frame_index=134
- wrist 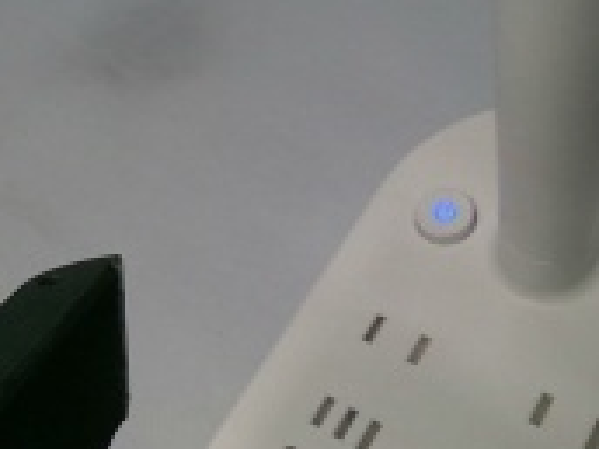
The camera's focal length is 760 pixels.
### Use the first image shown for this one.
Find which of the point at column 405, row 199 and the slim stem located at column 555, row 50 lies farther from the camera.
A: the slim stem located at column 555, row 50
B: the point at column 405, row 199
B

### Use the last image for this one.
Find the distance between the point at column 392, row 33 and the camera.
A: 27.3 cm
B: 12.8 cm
A

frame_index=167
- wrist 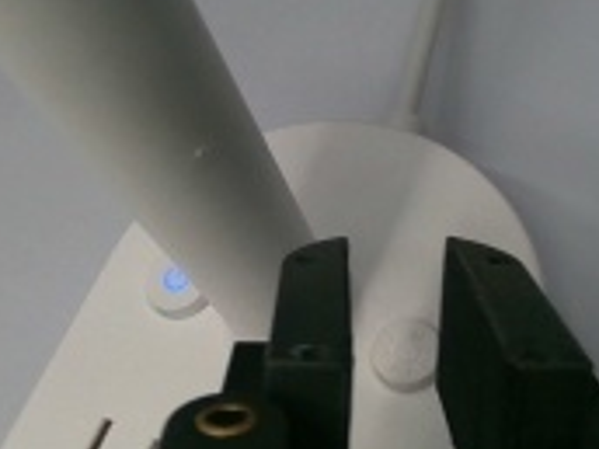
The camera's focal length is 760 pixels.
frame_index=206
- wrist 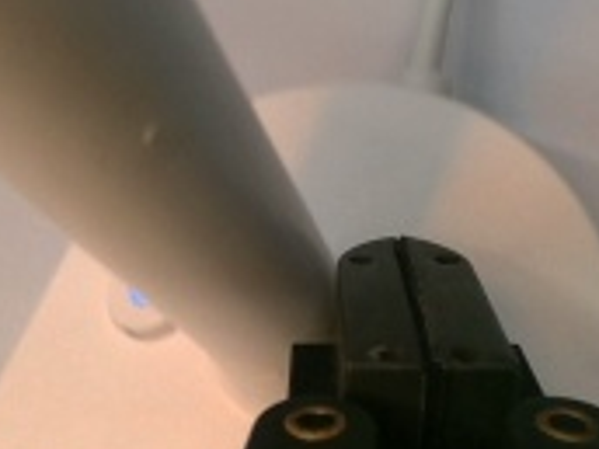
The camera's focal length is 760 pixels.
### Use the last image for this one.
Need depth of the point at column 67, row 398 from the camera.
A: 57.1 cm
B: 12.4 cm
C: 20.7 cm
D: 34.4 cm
B

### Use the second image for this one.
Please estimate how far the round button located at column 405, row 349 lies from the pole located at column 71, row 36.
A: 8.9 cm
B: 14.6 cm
A

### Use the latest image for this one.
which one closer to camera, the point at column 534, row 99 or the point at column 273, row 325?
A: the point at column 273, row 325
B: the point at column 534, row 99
A

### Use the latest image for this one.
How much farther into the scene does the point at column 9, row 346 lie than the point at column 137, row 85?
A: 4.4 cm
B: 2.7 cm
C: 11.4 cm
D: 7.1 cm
C

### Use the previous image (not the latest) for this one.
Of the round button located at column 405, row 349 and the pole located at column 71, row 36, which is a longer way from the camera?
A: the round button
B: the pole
A

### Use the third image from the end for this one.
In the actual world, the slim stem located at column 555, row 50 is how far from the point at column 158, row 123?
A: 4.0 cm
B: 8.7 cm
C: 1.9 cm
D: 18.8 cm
D

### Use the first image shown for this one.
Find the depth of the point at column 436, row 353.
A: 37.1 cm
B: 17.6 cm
B

